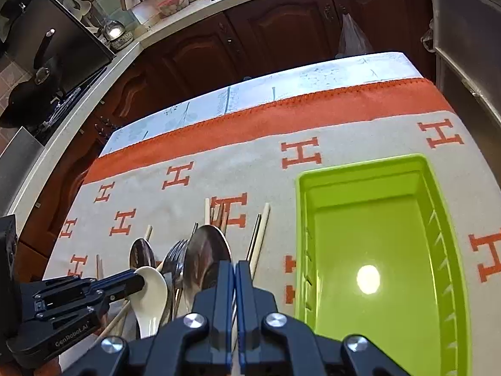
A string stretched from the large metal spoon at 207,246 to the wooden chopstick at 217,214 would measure 147 mm.
